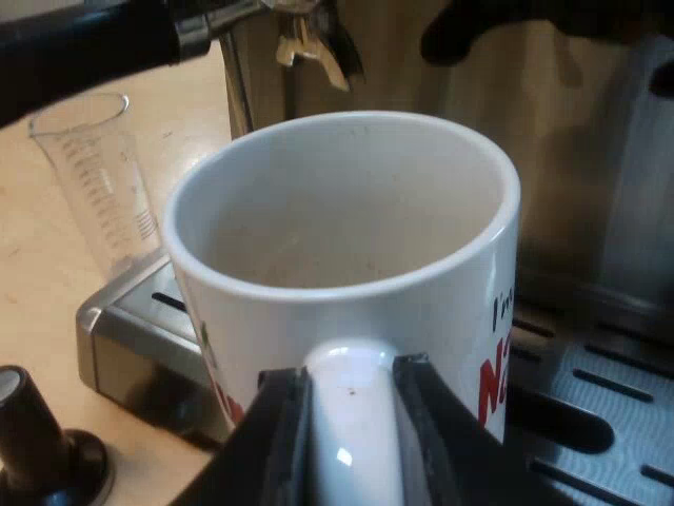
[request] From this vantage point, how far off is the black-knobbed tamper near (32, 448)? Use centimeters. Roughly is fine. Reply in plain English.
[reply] The distance between the lens and the black-knobbed tamper near (32, 448) is 26 centimeters.
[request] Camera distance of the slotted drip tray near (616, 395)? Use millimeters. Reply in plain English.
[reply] From the viewpoint of this photo, the slotted drip tray near (616, 395) is 244 millimeters away.
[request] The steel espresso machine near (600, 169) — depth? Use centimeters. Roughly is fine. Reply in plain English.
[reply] The steel espresso machine near (600, 169) is at a depth of 26 centimeters.
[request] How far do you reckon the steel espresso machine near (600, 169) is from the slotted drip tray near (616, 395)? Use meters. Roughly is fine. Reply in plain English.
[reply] The real-world distance between the steel espresso machine near (600, 169) and the slotted drip tray near (616, 395) is approximately 0.09 meters.
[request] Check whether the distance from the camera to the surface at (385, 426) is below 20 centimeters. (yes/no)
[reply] yes
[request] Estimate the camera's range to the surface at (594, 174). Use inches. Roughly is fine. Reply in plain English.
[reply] In camera coordinates, the surface at (594, 174) has a depth of 10 inches.
